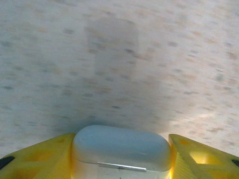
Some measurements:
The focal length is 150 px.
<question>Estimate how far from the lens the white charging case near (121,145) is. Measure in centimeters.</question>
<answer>~7.2 centimetres</answer>
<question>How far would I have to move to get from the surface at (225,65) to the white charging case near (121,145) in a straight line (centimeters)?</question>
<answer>~8.0 centimetres</answer>
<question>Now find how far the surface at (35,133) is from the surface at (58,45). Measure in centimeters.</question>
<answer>~6.2 centimetres</answer>
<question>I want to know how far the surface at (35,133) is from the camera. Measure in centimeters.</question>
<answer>~9.8 centimetres</answer>
